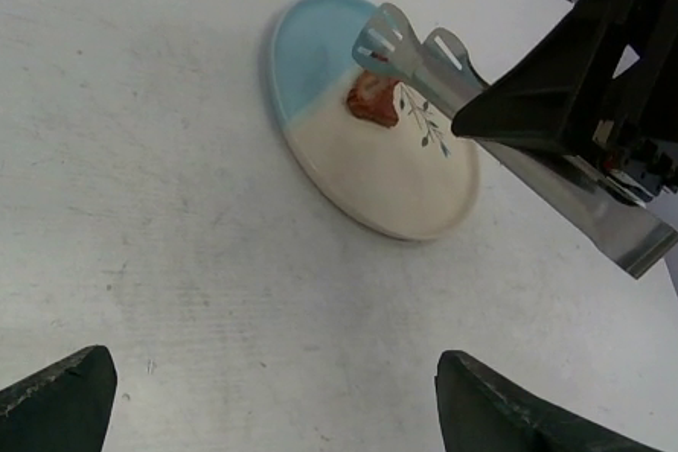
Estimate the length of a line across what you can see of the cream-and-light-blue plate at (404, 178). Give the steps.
Actual span ≈ 19.9 cm
Opposite edges: (285, 12), (443, 233)
Apparent span = √((443 − 285)² + (233 − 12)²) = 272 px
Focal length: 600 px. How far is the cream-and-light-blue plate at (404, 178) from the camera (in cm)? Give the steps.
Distance from the camera = focal length × actual span / apparent span = 600 × 19.9 / 272 = 43.9 cm
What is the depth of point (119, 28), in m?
0.353
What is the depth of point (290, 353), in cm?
35.2
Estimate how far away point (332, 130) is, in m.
0.424
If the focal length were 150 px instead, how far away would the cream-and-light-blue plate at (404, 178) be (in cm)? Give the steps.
Distance from the camera = focal length × actual span / apparent span = 150 × 19.9 / 272 = 11.0 cm
